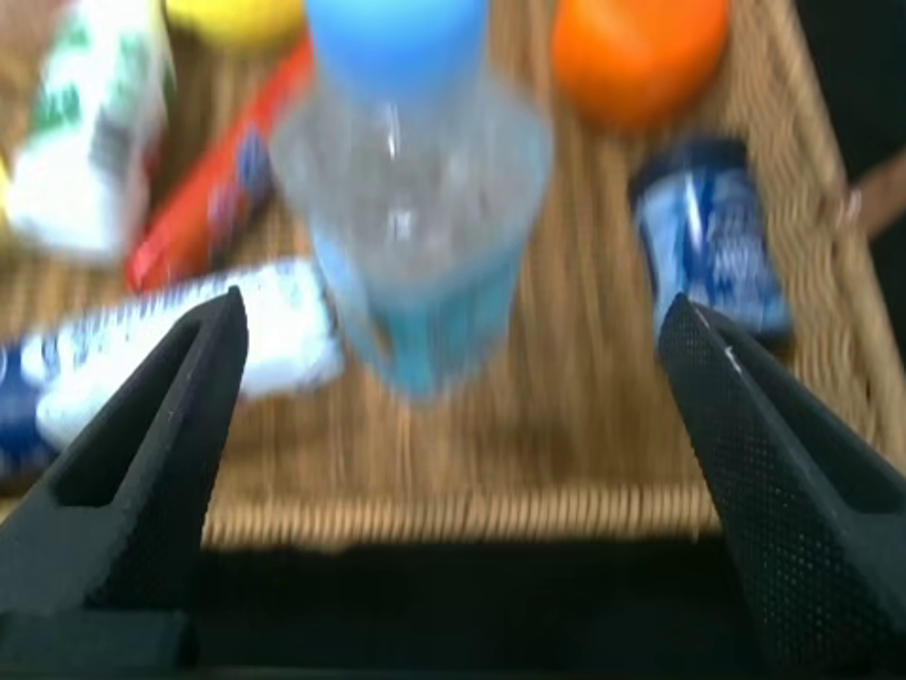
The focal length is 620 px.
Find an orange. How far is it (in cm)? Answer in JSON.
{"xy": [640, 48], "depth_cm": 25.5}
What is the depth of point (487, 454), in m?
0.25
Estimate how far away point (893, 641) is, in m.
0.07
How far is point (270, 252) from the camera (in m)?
0.28
